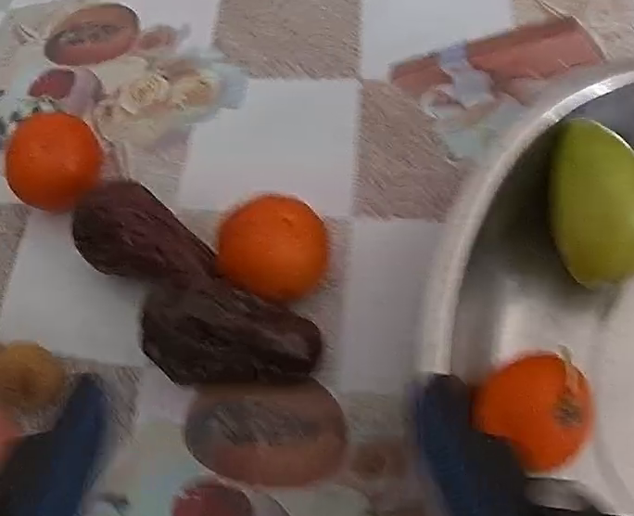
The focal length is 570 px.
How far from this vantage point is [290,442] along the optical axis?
0.172m

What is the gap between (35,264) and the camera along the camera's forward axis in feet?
0.669

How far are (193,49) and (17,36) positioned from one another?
0.108 m

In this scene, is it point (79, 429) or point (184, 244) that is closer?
point (79, 429)

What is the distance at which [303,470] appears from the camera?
0.169 meters

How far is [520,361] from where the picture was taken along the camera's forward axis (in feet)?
0.495

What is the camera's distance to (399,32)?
0.738 feet

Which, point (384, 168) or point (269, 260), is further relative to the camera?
point (384, 168)

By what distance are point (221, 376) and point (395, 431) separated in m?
0.057

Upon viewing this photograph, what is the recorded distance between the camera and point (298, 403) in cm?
17.7

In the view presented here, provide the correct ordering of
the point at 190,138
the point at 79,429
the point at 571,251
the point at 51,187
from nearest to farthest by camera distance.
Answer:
the point at 79,429, the point at 571,251, the point at 51,187, the point at 190,138

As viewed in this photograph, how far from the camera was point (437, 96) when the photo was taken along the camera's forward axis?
0.214m

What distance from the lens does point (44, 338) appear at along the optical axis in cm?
19.2

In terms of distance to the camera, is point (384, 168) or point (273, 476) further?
point (384, 168)

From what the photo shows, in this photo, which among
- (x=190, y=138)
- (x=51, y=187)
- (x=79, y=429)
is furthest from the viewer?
(x=190, y=138)

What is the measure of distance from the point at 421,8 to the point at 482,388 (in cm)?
16.1

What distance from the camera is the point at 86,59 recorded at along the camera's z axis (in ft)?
0.789

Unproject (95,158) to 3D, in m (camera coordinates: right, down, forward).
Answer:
(-0.084, -0.038, 0.202)

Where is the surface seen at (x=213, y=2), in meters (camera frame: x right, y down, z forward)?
(-0.046, -0.119, 0.243)

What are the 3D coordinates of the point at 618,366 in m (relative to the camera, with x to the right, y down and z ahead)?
(0.102, 0.037, 0.170)

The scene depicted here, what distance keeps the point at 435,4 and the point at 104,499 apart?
23.4cm

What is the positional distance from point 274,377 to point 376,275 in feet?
0.163

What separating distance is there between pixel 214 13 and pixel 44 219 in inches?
4.73
